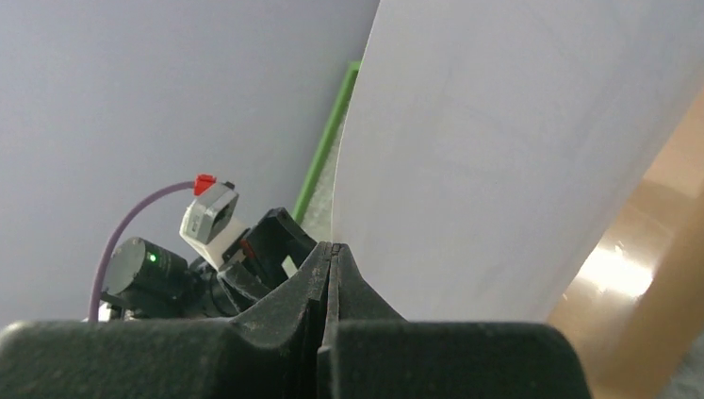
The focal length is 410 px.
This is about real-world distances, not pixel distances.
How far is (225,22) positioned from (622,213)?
2.271ft

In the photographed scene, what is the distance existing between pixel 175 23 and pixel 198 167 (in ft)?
0.87

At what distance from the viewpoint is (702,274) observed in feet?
1.15

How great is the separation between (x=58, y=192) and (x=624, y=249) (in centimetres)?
83.9

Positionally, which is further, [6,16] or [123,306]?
[6,16]

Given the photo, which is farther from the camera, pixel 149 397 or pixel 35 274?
pixel 35 274

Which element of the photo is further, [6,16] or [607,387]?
[6,16]

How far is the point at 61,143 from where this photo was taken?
26.82 inches

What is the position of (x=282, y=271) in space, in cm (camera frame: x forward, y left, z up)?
(41.6, 7.1, -7.3)

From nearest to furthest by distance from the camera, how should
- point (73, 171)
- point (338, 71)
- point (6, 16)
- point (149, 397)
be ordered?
point (149, 397)
point (6, 16)
point (73, 171)
point (338, 71)

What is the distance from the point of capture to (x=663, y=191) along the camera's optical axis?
1.267 ft

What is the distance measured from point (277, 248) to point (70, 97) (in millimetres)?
511

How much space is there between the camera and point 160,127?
2.458 feet

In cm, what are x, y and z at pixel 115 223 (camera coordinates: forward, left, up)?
(76.6, 44.9, -4.5)

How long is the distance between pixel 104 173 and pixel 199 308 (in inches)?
18.34

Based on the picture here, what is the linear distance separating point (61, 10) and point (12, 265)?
44.2 cm

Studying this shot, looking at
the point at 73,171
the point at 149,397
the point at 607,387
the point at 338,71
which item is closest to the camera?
the point at 149,397

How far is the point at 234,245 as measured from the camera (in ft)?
1.26

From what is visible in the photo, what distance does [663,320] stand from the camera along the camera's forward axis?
0.36 meters

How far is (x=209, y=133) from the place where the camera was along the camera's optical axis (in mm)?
796

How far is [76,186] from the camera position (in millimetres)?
714

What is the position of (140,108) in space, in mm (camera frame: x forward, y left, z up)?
(722, 377, 163)

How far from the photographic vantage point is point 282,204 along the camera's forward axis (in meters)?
0.92
